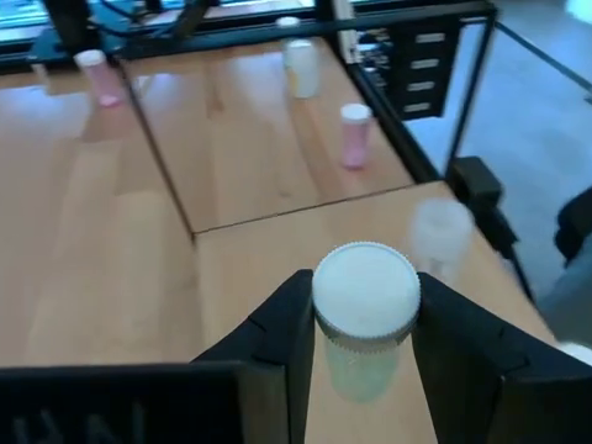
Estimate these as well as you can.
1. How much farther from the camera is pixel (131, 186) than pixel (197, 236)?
11.4 cm
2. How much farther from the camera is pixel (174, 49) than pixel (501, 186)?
31.9 cm
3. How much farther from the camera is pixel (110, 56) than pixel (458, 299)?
49.8 cm
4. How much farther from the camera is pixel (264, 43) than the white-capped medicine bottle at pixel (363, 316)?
53.1 cm
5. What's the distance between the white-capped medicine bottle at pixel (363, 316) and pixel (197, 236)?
22.1 cm
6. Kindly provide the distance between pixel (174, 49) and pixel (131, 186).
30.2 cm
